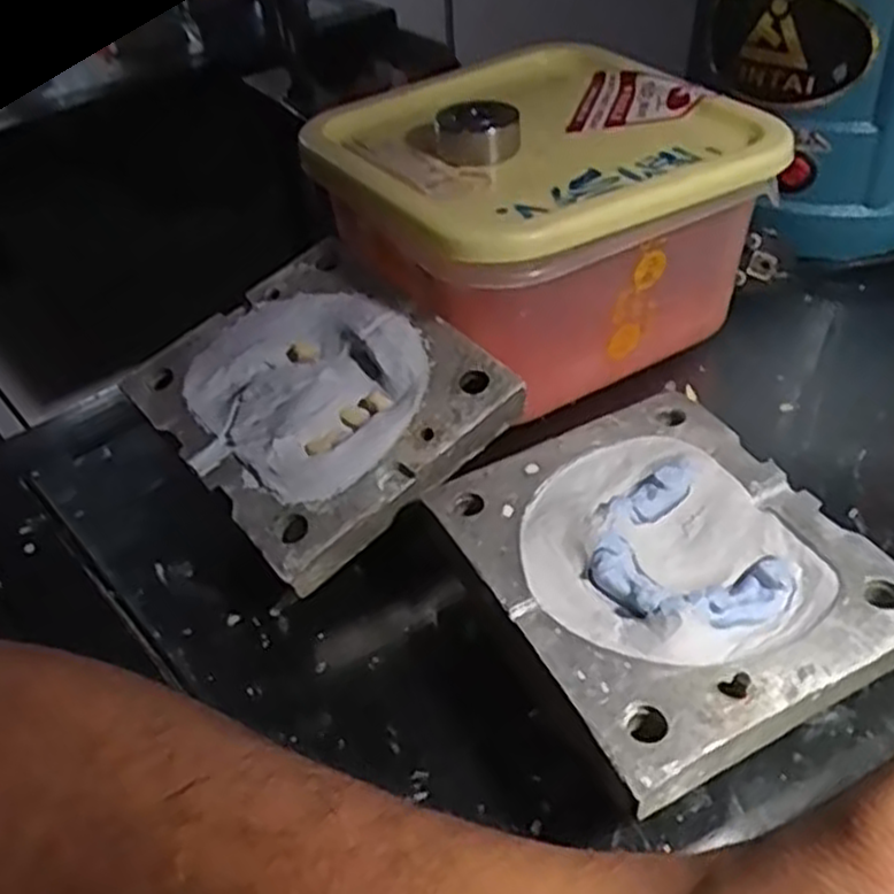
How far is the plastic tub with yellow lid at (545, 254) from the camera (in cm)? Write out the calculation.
Edge pixels: (397, 288), (771, 113)
Actual span ≈ 19.2 cm
Span in pixels = √((771 - 397)² + (288 - 113)²) = 413 px
Focal length ≈ 870 px
Depth = focal length · actual span / span in pixels = 870 · 19.2 / 413 = 40.4 cm
